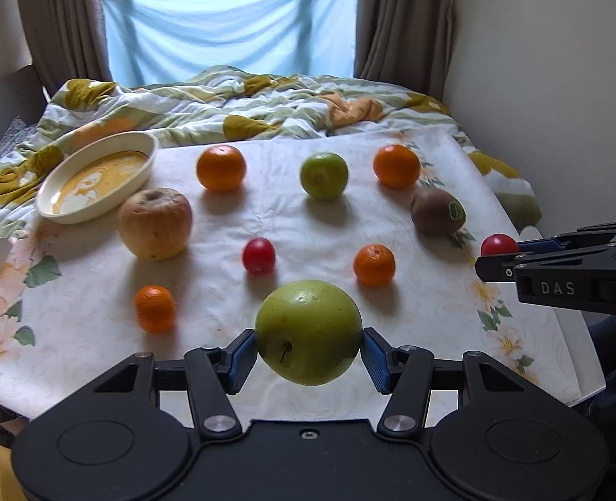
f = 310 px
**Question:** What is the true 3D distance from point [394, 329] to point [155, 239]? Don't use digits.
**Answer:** Twenty centimetres.

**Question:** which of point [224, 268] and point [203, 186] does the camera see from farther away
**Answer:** Point [203, 186].

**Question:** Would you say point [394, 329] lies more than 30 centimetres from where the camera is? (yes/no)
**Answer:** No.

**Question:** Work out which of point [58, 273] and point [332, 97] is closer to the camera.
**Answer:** Point [58, 273].

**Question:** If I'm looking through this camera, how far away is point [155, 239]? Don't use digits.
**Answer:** Twenty-three centimetres.

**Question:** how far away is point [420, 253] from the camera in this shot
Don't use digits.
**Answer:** Twenty-eight centimetres.

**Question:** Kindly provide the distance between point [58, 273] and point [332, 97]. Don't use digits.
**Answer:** Ninety-one centimetres.

